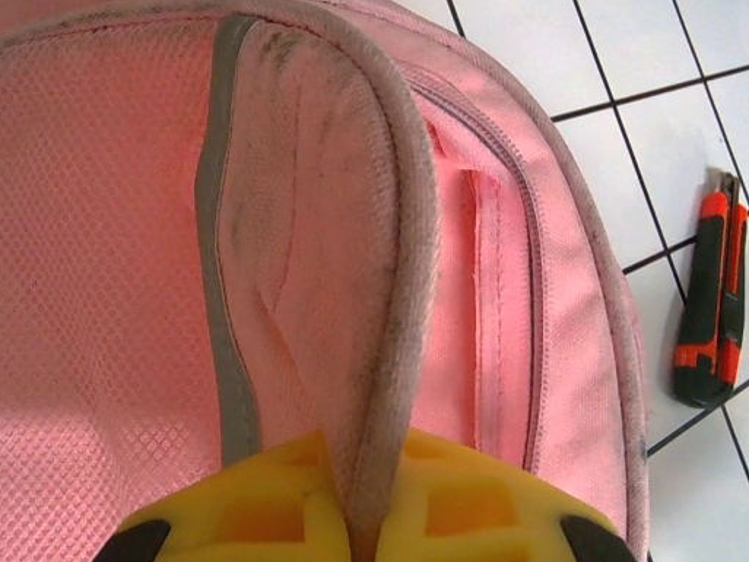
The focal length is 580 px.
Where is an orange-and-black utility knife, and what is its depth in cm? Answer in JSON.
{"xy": [711, 323], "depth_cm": 34.5}
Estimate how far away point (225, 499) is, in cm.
6.9
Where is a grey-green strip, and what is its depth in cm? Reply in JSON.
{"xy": [234, 389], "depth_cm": 16.8}
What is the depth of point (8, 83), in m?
0.172
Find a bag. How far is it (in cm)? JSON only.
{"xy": [170, 203], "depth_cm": 18.1}
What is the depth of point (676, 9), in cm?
41.3
